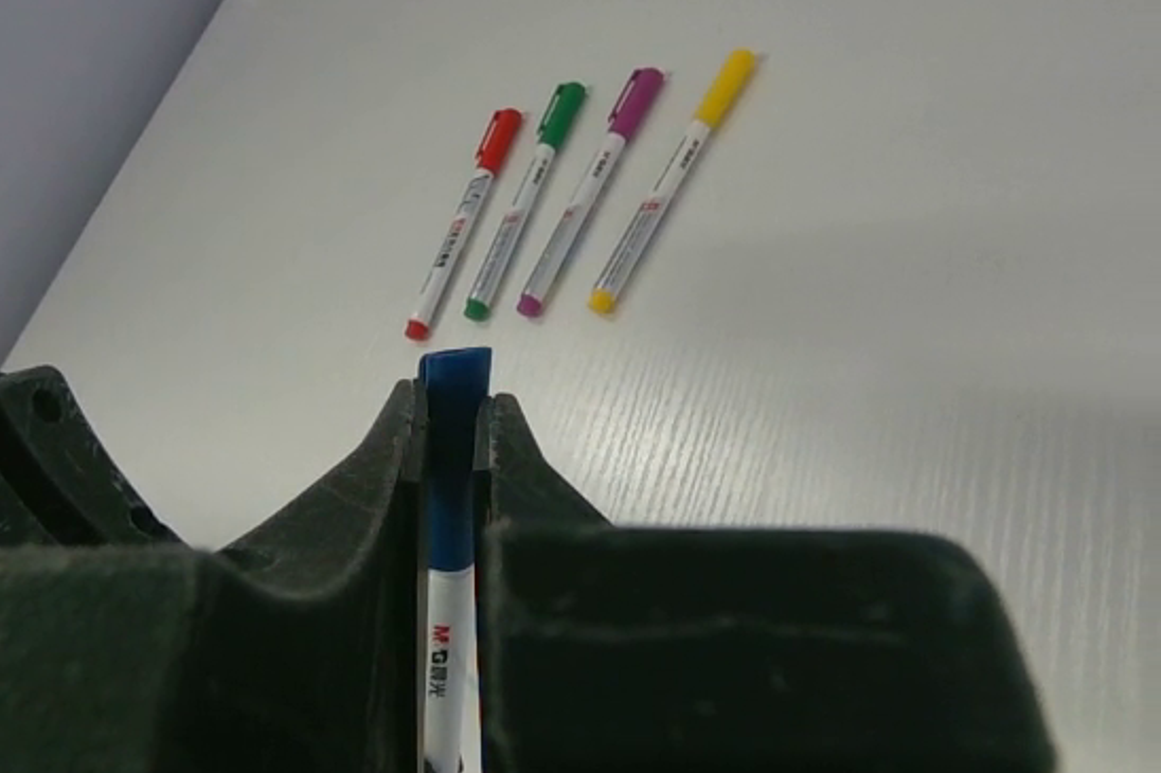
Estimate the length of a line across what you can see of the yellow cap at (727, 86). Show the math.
True size ~ 4.0 cm
Edge pixels: (706, 122), (748, 51)
Apparent size = sqrt((748 - 706)**2 + (122 - 51)**2) = 82 px
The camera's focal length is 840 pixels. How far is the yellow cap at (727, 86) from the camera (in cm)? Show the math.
Distance = focal length * true size / apparent size = 840 * 4.0 / 82 = 41.0 cm
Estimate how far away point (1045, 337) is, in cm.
26.2
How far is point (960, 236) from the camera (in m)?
0.294
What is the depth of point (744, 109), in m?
0.377
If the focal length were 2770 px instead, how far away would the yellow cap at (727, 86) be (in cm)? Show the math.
Distance = focal length * true size / apparent size = 2770 * 4.0 / 82 = 135.1 cm
